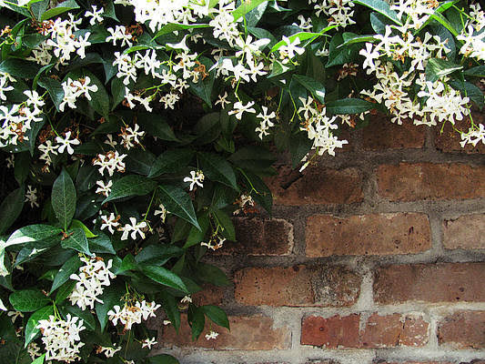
length estimate for the green leaf located at (64,198) = 7.9 cm.
the red brick located at (233,338) span = 19.6 cm.
the green leaf located at (64,198) span across = 3.1 cm.
